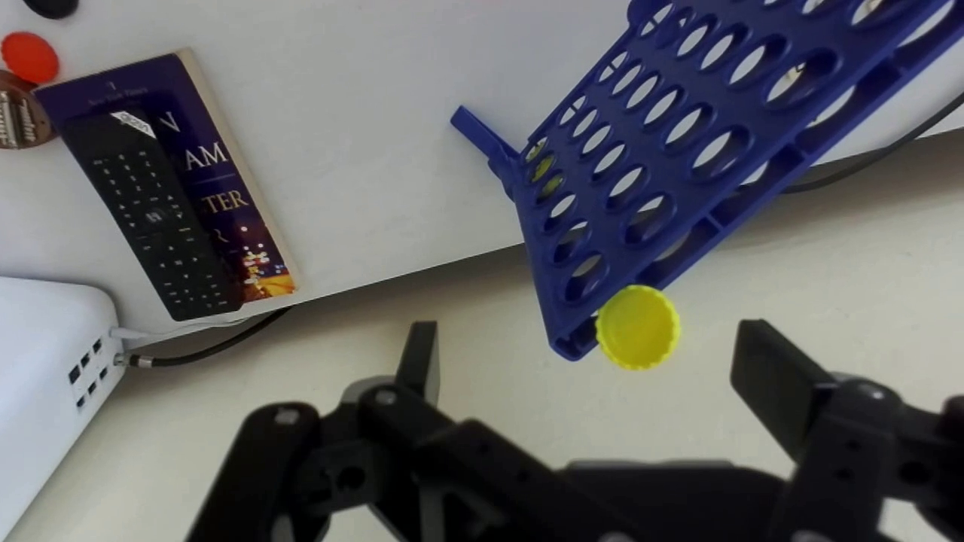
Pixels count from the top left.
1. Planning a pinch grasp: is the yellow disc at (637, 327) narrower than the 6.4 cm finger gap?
yes
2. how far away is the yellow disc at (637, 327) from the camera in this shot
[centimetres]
20.5 cm
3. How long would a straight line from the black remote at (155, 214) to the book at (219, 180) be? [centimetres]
4.8 cm
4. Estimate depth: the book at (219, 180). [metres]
0.398 m
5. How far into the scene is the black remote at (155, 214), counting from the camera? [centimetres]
38.1 cm
